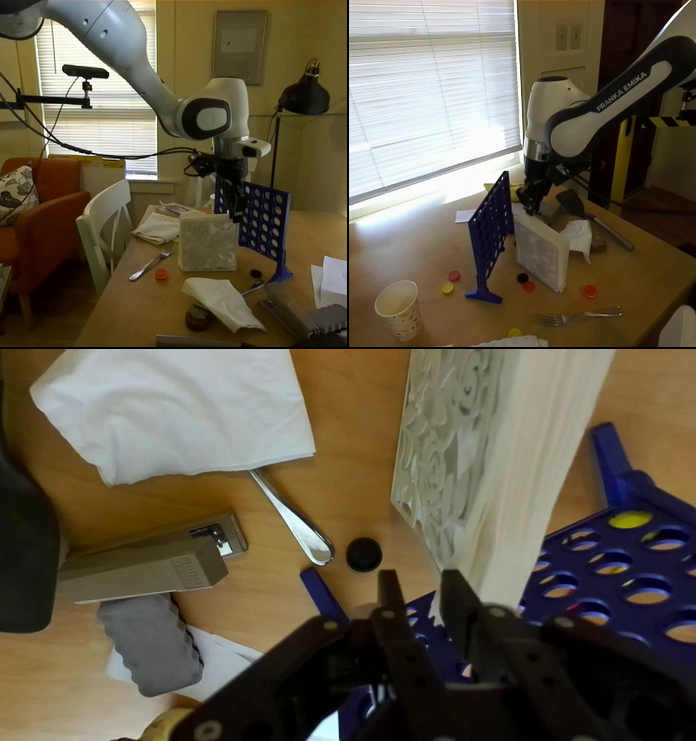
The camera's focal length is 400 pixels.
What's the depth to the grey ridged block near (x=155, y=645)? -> 349 mm
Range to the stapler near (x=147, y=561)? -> 280 mm
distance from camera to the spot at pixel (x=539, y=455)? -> 149 mm
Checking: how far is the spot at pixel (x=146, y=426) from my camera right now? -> 266 mm
